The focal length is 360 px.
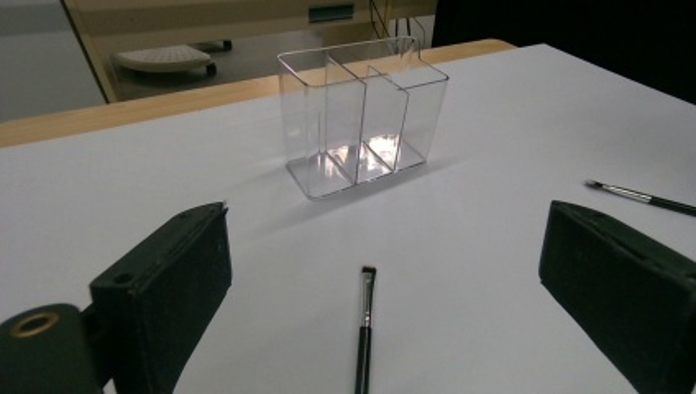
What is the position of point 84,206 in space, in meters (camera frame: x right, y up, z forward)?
(-0.207, -0.007, 0.277)

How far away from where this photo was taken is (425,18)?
1968 millimetres

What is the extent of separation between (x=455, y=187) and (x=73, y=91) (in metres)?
1.395

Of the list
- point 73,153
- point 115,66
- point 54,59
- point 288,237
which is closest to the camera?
point 288,237

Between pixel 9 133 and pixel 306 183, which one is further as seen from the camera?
pixel 9 133

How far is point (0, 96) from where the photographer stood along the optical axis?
1.108m

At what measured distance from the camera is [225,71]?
6.191 ft

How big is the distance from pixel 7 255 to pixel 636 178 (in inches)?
20.95

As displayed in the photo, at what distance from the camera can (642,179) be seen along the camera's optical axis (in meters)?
0.350

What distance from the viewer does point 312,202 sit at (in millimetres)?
296

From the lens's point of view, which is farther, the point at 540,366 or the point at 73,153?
the point at 73,153

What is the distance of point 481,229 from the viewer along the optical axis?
286 millimetres

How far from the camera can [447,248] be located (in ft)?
0.880

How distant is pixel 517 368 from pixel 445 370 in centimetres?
4.3

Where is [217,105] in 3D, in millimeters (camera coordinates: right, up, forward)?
(-163, 114, 442)

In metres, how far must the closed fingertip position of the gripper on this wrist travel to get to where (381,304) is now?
0.133

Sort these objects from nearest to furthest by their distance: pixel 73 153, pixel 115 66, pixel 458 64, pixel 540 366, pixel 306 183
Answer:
pixel 540 366
pixel 306 183
pixel 73 153
pixel 458 64
pixel 115 66

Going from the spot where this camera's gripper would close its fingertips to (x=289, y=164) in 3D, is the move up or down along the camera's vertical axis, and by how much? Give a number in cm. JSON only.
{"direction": "up", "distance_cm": 3.6}

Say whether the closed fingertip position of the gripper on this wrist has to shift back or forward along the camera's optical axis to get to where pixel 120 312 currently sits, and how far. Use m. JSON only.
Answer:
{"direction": "back", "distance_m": 0.055}

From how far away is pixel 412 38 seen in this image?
12.30 inches

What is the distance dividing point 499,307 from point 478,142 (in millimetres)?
203

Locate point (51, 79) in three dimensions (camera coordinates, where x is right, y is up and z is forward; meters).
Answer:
(-0.964, 0.382, 1.147)

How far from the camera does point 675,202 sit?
1.038 ft

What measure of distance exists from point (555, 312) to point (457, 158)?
172 millimetres

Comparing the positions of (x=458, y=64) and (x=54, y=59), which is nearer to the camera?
(x=458, y=64)

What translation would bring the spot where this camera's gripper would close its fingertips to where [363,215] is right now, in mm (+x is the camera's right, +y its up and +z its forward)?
(3, -8, 176)

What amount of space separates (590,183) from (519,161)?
65mm
